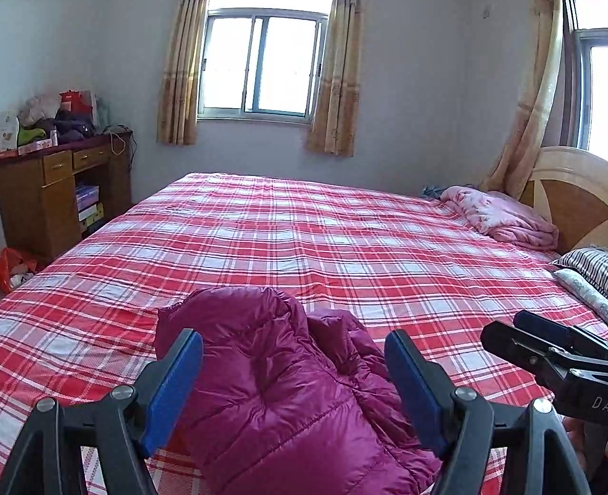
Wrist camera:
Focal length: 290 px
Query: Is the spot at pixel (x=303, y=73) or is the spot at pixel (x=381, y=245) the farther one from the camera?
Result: Farther: the spot at pixel (x=303, y=73)
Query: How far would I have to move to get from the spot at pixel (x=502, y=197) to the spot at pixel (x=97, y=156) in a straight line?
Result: Best guess: 2.57 m.
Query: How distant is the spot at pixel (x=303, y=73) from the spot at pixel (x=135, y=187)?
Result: Around 1.71 m, point to point.
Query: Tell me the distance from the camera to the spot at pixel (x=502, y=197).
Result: Somewhere near 1.32 m.
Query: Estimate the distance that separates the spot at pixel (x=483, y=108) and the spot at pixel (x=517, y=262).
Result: 1.53 m or so.
